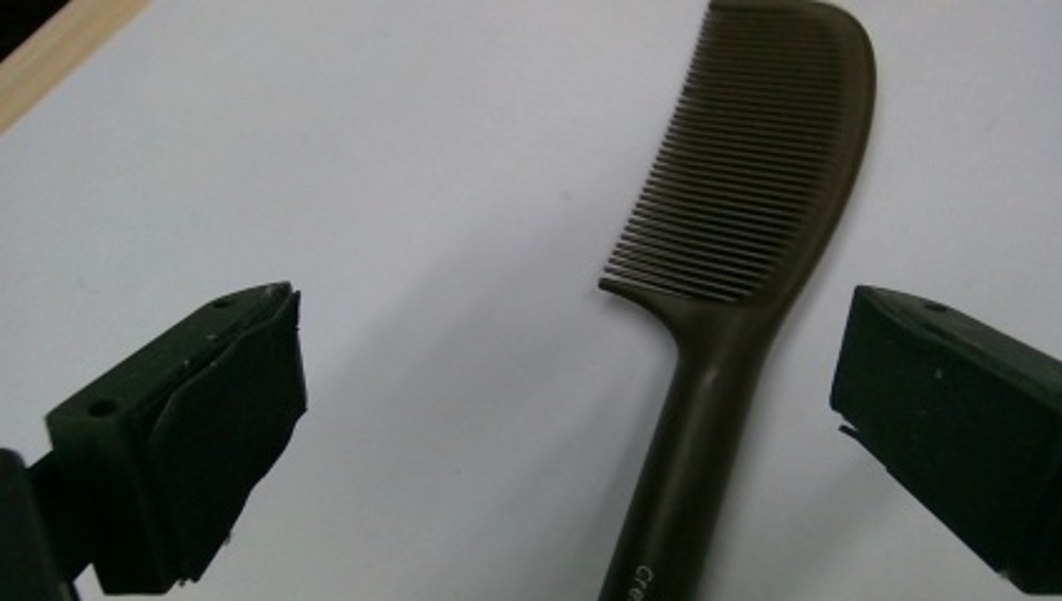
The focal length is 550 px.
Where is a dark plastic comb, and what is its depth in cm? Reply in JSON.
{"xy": [747, 191], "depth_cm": 14.6}
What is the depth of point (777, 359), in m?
0.14
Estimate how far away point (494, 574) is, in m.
0.14
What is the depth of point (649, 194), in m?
0.15
